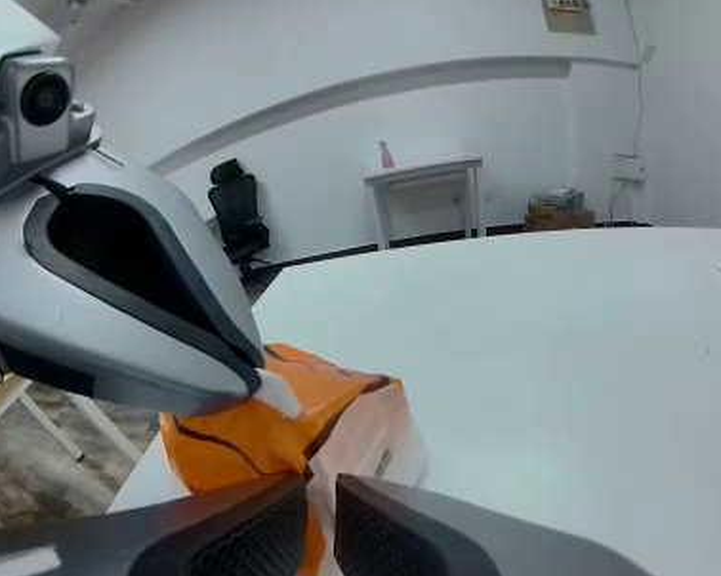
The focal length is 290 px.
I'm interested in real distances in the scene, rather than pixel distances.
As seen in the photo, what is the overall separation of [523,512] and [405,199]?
2.265 m

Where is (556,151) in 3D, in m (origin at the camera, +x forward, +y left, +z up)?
(1.860, -1.427, 1.034)

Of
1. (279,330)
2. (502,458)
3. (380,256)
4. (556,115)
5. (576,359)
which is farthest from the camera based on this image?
(556,115)

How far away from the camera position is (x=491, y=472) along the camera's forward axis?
0.125 metres

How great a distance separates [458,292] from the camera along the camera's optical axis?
29.3cm

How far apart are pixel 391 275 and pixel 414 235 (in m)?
2.062

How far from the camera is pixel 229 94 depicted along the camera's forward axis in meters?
1.837

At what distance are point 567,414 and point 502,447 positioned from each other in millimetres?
47

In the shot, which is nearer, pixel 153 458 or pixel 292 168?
pixel 153 458

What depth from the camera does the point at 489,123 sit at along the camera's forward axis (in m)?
1.857

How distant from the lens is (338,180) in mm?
2168

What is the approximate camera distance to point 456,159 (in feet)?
5.312

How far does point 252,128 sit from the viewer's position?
2014 millimetres

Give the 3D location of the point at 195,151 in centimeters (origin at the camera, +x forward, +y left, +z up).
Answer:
(209.9, 133.0, 118.2)

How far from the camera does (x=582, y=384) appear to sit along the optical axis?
6.17 inches

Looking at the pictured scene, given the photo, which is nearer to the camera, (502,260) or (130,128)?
(502,260)

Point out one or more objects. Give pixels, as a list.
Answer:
- orange soft plastic tissue pack (273, 432)

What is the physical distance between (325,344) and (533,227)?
2.115 metres
